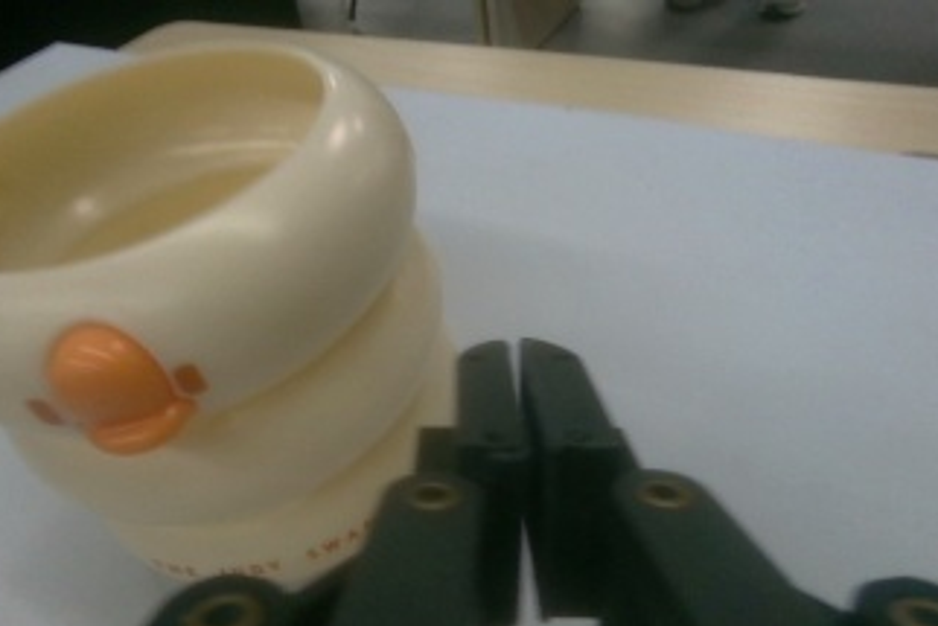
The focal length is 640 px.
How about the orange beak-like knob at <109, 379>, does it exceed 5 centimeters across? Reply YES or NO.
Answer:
NO
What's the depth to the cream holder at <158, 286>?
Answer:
roughly 9.3 centimeters
